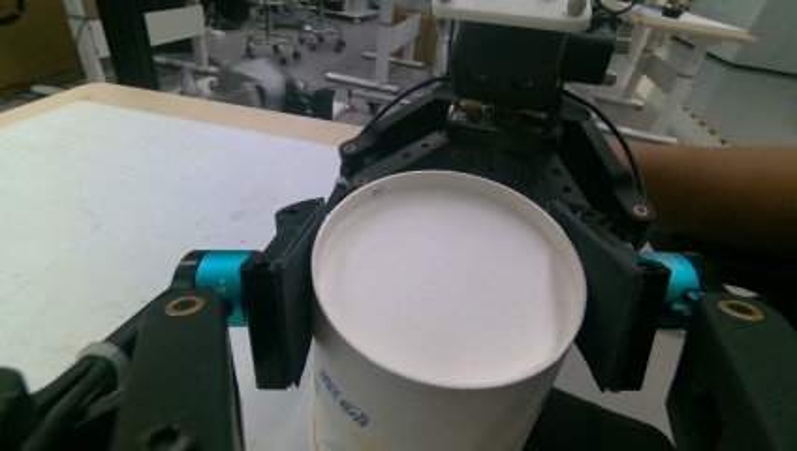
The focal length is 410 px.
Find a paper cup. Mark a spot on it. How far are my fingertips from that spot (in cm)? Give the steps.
Where the fingertips would meet: at (433, 251), depth ~ 11.4 cm
Paper cup: at (450, 284), depth ~ 8.4 cm
Ahead = object depth - fingertip depth = 8.4 - 11.4 = -3.0 cm
Right of the fingertips ~ 0.1 cm
Down from the fingertips ~ 0.5 cm
Total distance = sqrt(ahead**2 + right**2 + down**2) = sqrt((-3.0)**2 + 0.1**2 + 0.5**2) = 3.0 cm
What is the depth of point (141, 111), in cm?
48.6
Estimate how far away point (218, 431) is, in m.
0.047
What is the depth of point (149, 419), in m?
0.048
